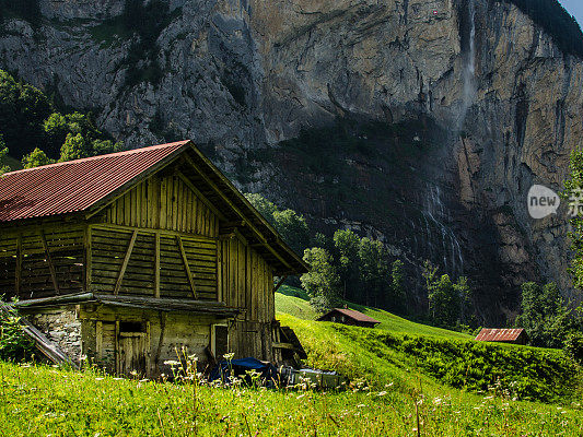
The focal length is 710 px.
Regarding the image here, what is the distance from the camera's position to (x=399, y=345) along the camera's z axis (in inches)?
1395

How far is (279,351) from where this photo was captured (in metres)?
25.9

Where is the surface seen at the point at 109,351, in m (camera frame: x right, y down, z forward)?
(-5.09, 3.73, 20.40)

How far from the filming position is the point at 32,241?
21039mm

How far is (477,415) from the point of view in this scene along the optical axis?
13275 millimetres

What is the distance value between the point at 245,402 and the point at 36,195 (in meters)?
12.9

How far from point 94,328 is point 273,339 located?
7.45 meters

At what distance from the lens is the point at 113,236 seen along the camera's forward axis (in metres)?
20.8

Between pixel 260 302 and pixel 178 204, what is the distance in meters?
4.93

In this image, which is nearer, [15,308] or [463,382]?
[15,308]

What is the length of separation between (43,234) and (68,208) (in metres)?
1.92

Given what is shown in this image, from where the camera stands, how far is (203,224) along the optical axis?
23230 mm

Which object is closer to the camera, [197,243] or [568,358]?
[197,243]

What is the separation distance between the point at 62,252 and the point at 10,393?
33.6 feet

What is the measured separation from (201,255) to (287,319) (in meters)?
13.0

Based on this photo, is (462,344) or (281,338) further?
(462,344)

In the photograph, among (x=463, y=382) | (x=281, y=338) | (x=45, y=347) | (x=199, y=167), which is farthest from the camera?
(x=463, y=382)

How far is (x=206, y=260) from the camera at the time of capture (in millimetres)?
23081

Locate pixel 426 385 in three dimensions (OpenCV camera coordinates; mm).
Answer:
(5449, 6747, 28642)

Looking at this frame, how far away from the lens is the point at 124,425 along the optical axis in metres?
9.15

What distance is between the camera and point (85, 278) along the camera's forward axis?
1987cm

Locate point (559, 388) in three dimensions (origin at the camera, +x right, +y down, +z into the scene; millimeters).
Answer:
(13651, 8669, 35681)

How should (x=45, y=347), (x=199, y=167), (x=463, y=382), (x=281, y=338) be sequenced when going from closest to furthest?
(x=45, y=347) → (x=199, y=167) → (x=281, y=338) → (x=463, y=382)
